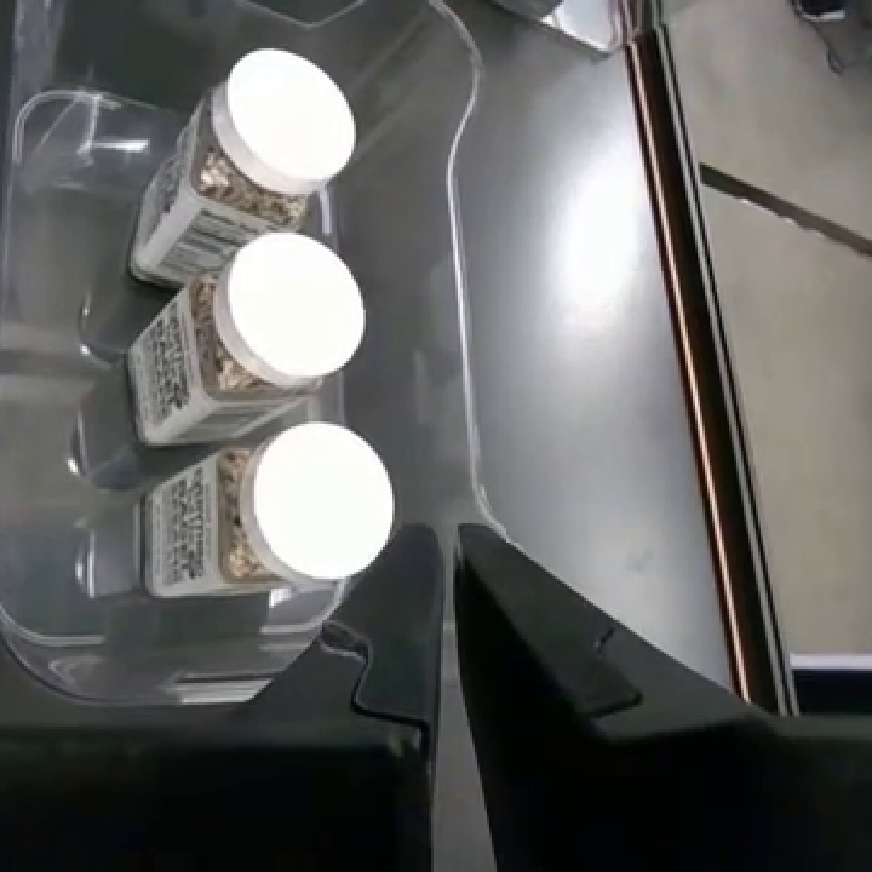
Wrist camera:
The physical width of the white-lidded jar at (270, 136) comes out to 0.050 m.
